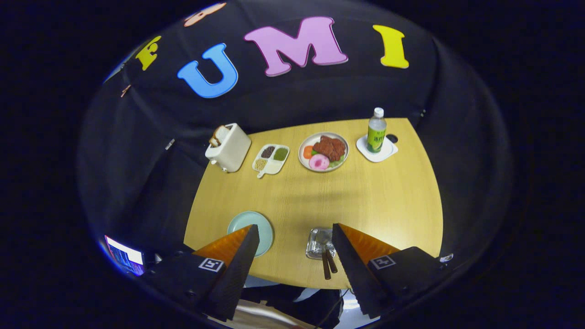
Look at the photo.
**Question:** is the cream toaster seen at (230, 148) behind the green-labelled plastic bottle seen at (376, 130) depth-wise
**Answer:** Yes

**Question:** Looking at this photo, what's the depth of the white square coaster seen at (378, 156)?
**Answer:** Approximately 50.0 cm

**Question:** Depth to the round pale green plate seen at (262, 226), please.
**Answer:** Approximately 48.6 cm

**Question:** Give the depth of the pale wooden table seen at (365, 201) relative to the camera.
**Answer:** Approximately 43.3 cm

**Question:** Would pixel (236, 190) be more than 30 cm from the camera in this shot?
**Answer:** Yes

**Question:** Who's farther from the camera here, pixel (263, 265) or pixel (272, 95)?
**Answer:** Pixel (272, 95)

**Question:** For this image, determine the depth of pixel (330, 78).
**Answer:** Approximately 52.3 cm

